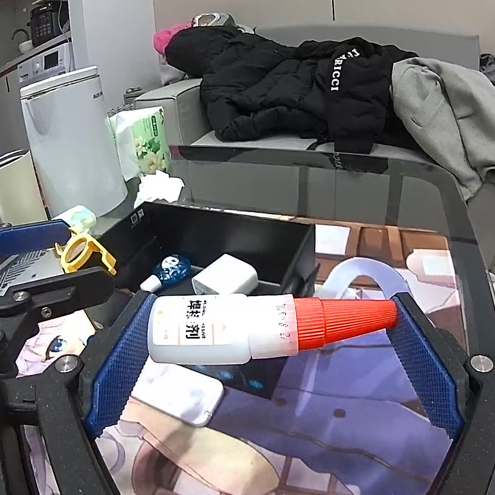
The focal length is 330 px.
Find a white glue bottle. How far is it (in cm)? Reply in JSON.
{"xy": [194, 329], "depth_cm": 9.8}
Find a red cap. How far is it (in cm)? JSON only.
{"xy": [325, 322], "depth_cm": 10.0}
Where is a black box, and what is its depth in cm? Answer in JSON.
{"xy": [158, 230], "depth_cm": 32.8}
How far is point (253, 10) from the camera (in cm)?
140.5
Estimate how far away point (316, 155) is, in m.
0.620
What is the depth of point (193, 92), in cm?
101.0
